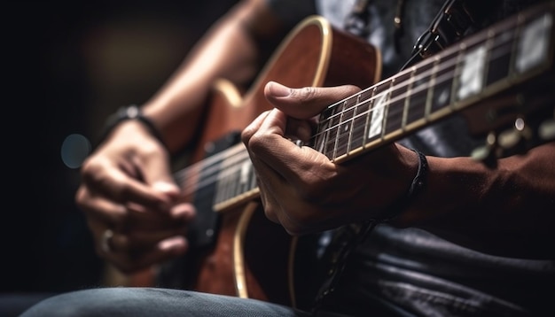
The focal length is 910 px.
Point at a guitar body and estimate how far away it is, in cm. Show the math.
Pixel: (246, 223)
Opposite edges: (222, 292), (317, 19)
Span in pixels = √((317 - 222)² + (292 - 19)²) = 289 px
True span ≈ 32.2 cm
Depth = focal length · true span / span in pixels = 910 · 32.2 / 289 = 101.4 cm
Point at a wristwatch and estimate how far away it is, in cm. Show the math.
Pixel: (127, 116)
Opposite edges: (106, 119), (155, 126)
Span in pixels = √((155 - 106)² + (126 - 119)²) = 49 px
True span ≈ 7.2 cm
Depth = focal length · true span / span in pixels = 910 · 7.2 / 49 = 133.7 cm
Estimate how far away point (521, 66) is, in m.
0.675
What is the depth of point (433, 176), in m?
0.801
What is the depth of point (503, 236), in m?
0.842
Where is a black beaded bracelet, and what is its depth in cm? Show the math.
Pixel: (411, 190)
Opposite edges: (386, 220), (427, 161)
Span in pixels = √((427 - 386)² + (220 - 161)²) = 72 px
True span ≈ 6.3 cm
Depth = focal length · true span / span in pixels = 910 · 6.3 / 72 = 79.6 cm
